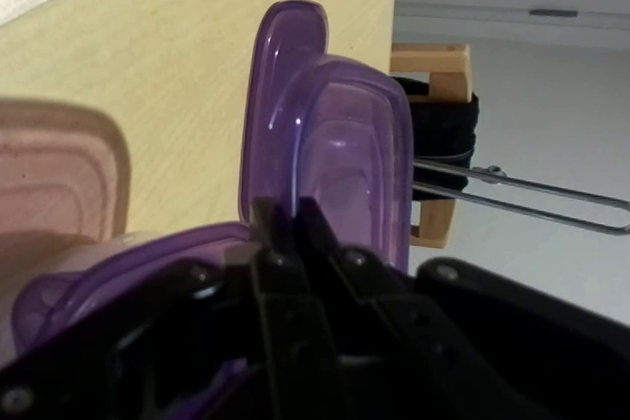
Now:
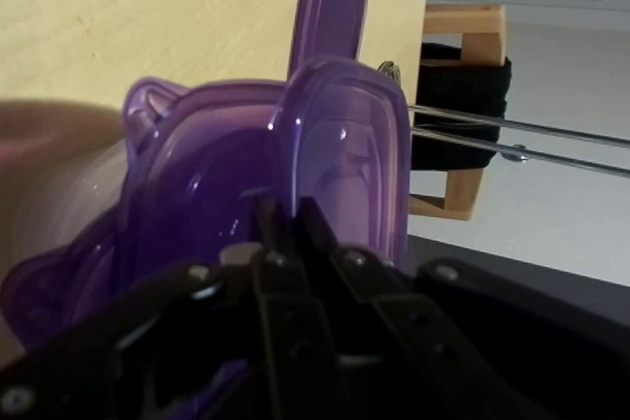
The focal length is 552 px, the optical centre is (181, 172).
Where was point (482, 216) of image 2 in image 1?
[455, 245]
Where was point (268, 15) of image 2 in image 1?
[217, 94]
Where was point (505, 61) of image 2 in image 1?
[472, 97]
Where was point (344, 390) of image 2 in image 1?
on the gripper
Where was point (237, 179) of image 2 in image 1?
hidden
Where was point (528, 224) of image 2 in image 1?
[504, 246]
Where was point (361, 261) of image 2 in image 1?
on the gripper
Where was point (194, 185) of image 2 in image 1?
hidden
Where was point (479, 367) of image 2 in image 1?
on the gripper
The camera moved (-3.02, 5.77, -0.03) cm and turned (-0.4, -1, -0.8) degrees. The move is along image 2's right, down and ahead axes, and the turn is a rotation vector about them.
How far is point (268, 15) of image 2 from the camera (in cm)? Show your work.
Same point in image 1: (217, 94)
Lens distortion: small
With the camera's turn undone = (217, 94) rotated by (0.4, 1, 0.8) degrees = (228, 91)
Parallax in y = 91 - 15 = 76 px
Pixels from centre = 91 - 172 = -81 px
Depth = (focal length · move down - pixels from centre · move ahead) / parallax = (552 · 5.77 - (-81) · (-0.03)) / 76 = (3185.04 - 2.43) / 76 = 3182.61 / 76 = 41.9 cm
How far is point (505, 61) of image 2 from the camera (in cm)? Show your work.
Same point in image 1: (472, 97)
Lens distortion: small
With the camera's turn undone = (472, 97) rotated by (0.4, 1, 0.8) degrees = (486, 97)
Parallax in y = 97 - 61 = 36 px
Pixels from centre = 97 - 172 = -75 px
Depth = (focal length · move down - pixels from centre · move ahead) / parallax = (552 · 5.77 - (-75) · (-0.03)) / 36 = (3185.04 - 2.25) / 36 = 3182.79 / 36 = 88.4 cm
